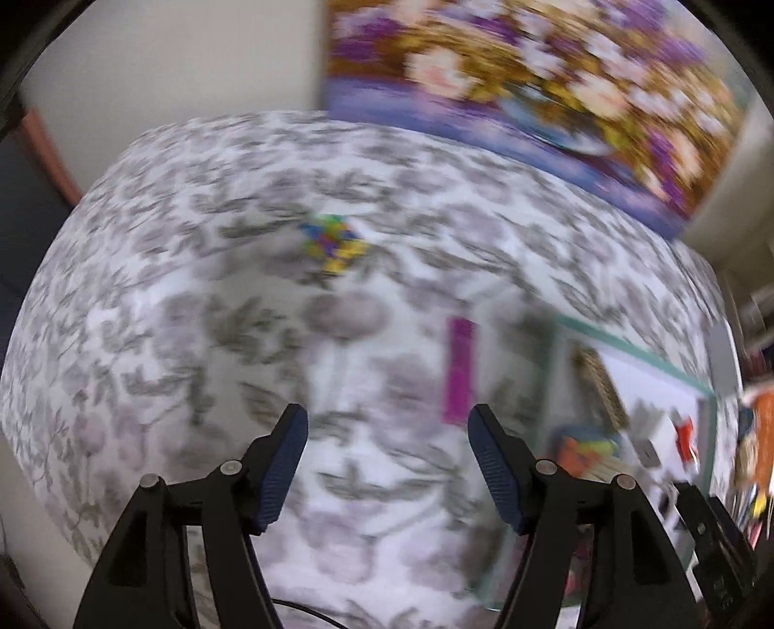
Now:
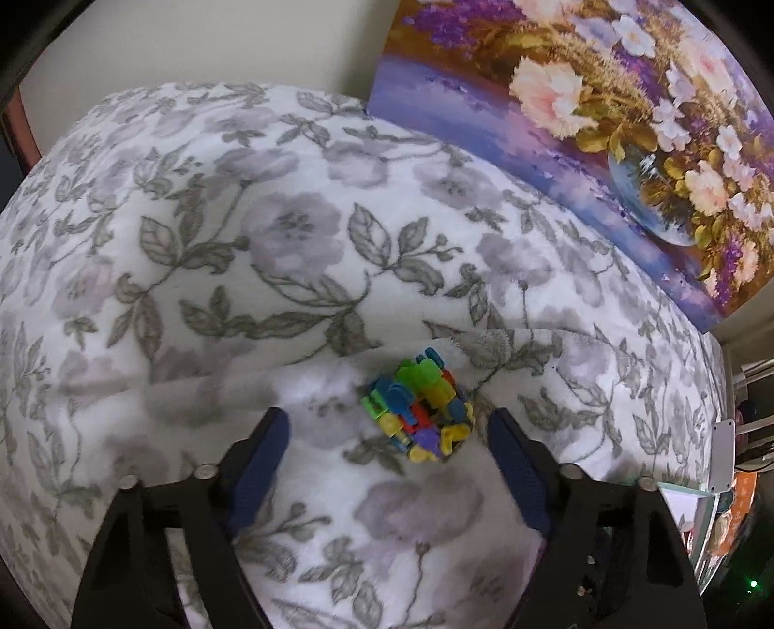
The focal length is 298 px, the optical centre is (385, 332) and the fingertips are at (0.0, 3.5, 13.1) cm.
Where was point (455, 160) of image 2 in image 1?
[386, 134]
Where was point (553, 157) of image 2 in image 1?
[459, 114]
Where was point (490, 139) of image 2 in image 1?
[411, 115]
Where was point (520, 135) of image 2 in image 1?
[429, 106]
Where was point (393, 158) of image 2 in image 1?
[340, 141]
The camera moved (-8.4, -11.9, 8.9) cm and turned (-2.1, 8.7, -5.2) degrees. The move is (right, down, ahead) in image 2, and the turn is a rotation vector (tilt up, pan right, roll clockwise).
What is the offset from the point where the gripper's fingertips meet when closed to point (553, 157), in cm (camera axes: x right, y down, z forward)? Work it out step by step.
Match in image 1: (459, 114)
Lens distortion: too large to triangulate
Depth ≈ 20.8 cm
Right of the camera ≈ 15.5 cm
Down from the camera ≈ -16.2 cm
From the fingertips = (right, down, depth) - fingertips = (15.5, -16.2, 20.8) - (0.0, 3.5, 13.1) = (15.5, -19.7, 7.7) cm
Would the fingertips close on that exact spot? no
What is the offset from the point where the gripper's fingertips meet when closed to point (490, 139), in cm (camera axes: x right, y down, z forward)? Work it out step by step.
Match in image 1: (411, 115)
Lens distortion: too large to triangulate
Depth ≈ 21.7 cm
Right of the camera ≈ 9.6 cm
Down from the camera ≈ -17.6 cm
From the fingertips = (right, down, depth) - fingertips = (9.6, -17.6, 21.7) - (0.0, 3.5, 13.1) = (9.6, -21.1, 8.6) cm
Would the fingertips close on that exact spot? no
